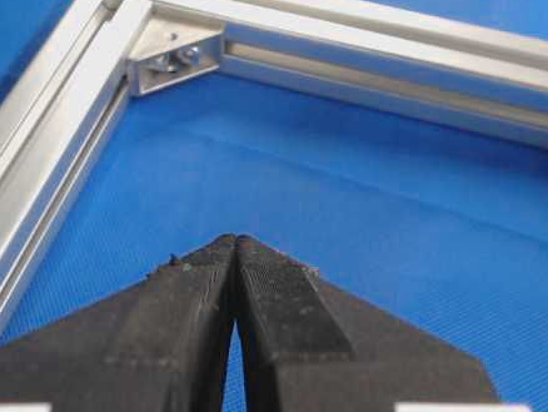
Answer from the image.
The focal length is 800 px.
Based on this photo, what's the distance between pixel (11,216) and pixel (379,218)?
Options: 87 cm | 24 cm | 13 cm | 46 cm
13 cm

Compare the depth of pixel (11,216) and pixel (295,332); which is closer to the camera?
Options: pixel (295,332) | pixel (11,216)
pixel (295,332)

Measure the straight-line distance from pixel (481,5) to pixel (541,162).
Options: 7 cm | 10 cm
10 cm

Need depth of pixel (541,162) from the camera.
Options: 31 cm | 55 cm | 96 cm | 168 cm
31 cm

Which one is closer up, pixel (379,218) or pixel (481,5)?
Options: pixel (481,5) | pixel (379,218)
pixel (379,218)

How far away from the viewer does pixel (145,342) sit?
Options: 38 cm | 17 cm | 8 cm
8 cm

